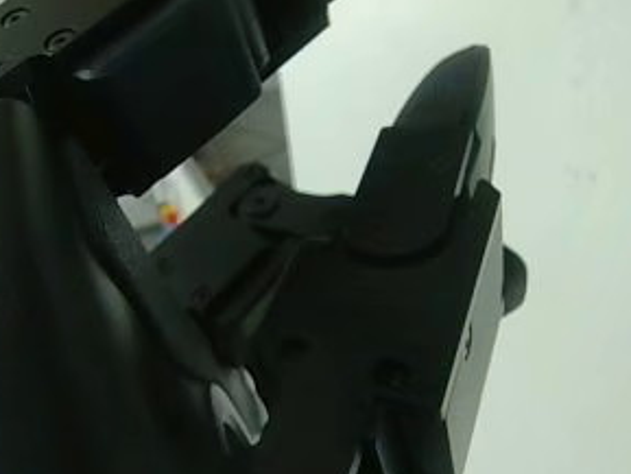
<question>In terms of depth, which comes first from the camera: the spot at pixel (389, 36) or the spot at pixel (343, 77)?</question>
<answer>spot at pixel (389, 36)</answer>
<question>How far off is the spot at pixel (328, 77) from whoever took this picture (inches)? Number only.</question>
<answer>21.3</answer>
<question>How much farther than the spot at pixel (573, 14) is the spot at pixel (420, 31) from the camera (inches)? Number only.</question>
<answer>4.6</answer>
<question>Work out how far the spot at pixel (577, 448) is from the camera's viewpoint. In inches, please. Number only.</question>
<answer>13.6</answer>
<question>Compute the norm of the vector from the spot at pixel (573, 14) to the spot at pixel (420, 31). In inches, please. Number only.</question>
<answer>5.0</answer>
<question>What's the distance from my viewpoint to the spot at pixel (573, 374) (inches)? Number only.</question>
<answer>13.1</answer>
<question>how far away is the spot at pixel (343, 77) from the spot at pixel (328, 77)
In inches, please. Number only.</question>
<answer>1.2</answer>
